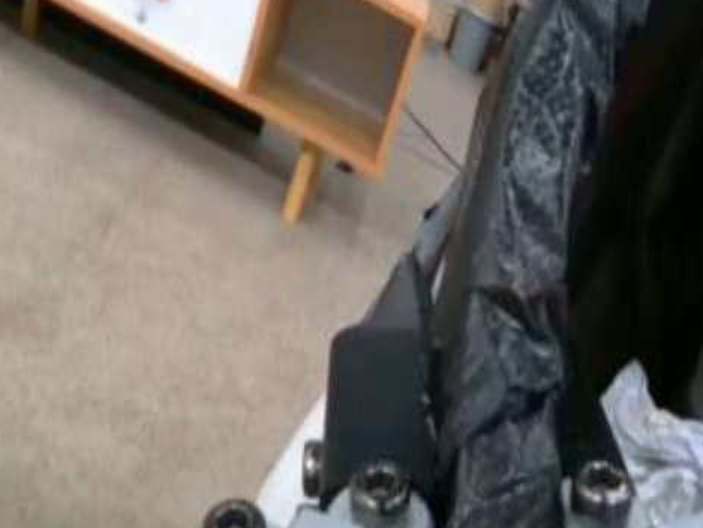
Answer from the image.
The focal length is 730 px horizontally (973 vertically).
**Looking at this photo, what's the depth of point x=658, y=5?
1. 5.6 inches 2. 2.8 inches**
1.

**Looking at this photo, what's the depth of point x=180, y=510?
1. 32.0 inches 2. 15.6 inches**
1.

**Looking at this photo, what's the depth of point x=24, y=303?
1. 23.7 inches 2. 9.0 inches 3. 14.6 inches 4. 38.4 inches**
4.

**Looking at this photo, what's the depth of point x=430, y=107?
1. 114.3 inches 2. 20.1 inches 3. 35.9 inches 4. 64.1 inches**
1.

